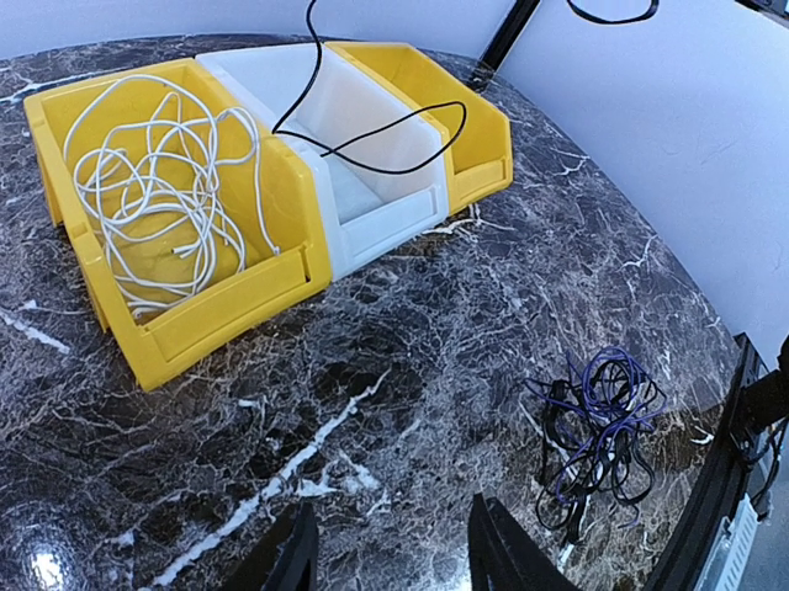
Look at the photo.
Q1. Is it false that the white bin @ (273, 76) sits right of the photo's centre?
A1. Yes

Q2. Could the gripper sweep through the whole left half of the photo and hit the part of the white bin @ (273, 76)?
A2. Yes

